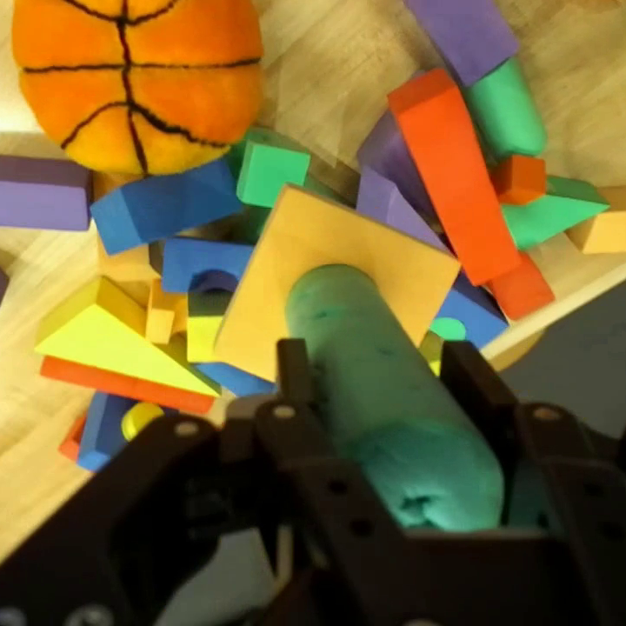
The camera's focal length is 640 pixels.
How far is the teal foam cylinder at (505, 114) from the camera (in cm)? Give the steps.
True size: about 6.0 cm
Endpoints: (489, 74), (522, 154)
Apparent size = sqrt((522 - 489)^2 + (154 - 74)^2) = 87 px
Distance = focal length * true size / apparent size = 640 * 6.0 / 87 = 44.1 cm
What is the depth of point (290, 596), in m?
0.08
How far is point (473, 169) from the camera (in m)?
0.40
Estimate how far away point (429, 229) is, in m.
0.43
